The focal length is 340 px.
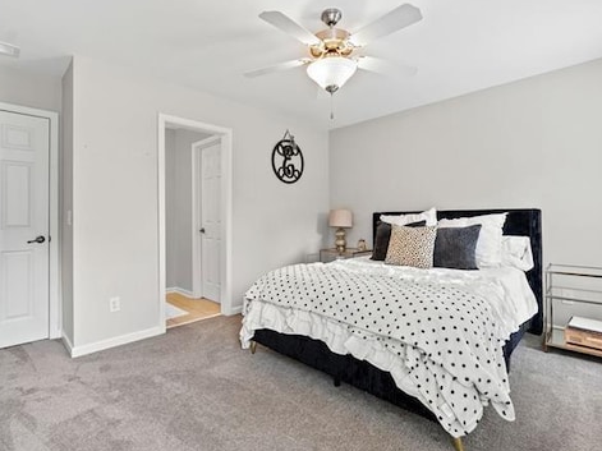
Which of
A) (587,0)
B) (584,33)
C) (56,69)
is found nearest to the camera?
(587,0)

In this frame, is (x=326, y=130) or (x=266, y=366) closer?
(x=266, y=366)

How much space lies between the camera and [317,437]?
1786 mm

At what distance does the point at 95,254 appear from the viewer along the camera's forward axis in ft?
9.40

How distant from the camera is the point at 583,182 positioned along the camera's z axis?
9.84ft

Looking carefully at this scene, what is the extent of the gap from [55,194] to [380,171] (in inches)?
142

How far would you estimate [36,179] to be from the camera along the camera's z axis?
3054mm

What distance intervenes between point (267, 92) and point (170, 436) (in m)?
3.10

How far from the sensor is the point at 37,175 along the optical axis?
306cm

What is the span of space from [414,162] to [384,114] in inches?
30.0

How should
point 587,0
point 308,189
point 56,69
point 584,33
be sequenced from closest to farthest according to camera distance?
point 587,0, point 584,33, point 56,69, point 308,189

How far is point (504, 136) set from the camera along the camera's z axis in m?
3.42

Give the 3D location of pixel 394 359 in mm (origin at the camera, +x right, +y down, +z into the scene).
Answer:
(506, 727, 1883)

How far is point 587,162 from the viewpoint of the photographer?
2.98 meters

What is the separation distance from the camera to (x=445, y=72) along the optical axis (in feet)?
10.1

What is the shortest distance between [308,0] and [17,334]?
11.7 feet

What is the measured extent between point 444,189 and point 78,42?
370 cm

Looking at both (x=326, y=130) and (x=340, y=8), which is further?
(x=326, y=130)

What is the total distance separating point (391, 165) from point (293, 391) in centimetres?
306

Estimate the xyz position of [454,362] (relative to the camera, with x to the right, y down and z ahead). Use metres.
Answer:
(0.73, 0.65, 1.66)

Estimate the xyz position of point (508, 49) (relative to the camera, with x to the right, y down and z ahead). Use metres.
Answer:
(1.63, -1.39, 2.66)

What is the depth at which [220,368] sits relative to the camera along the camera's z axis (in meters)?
2.56

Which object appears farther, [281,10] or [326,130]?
[326,130]
